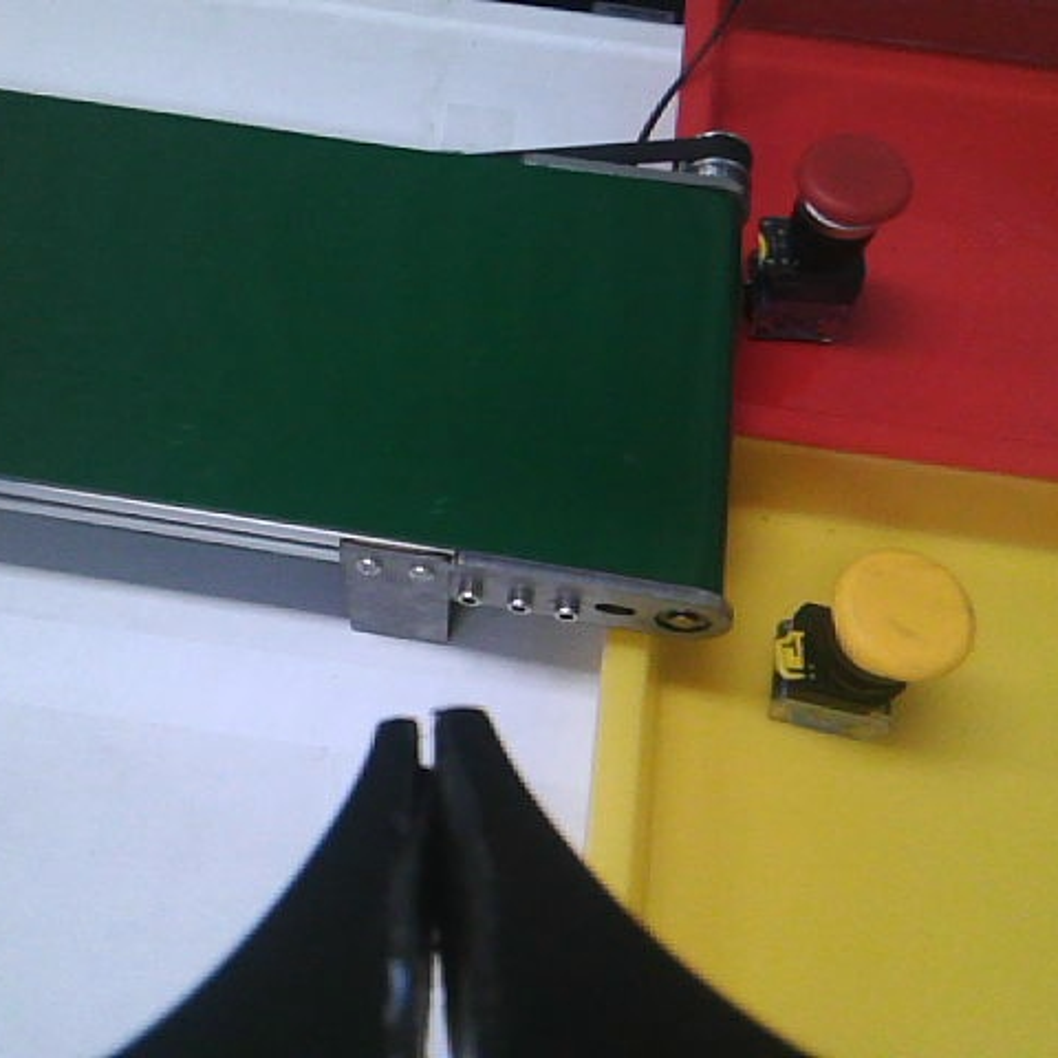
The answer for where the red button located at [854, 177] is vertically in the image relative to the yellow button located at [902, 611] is up.
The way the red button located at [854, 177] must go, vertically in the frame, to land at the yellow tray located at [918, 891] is down.
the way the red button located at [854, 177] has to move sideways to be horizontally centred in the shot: left.
